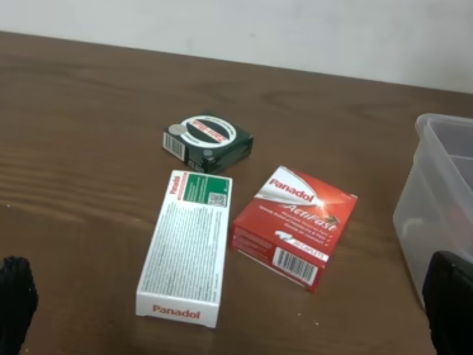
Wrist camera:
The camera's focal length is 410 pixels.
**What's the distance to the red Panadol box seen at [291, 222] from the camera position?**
about 30.1 centimeters

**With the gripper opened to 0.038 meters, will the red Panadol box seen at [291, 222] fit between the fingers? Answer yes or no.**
no

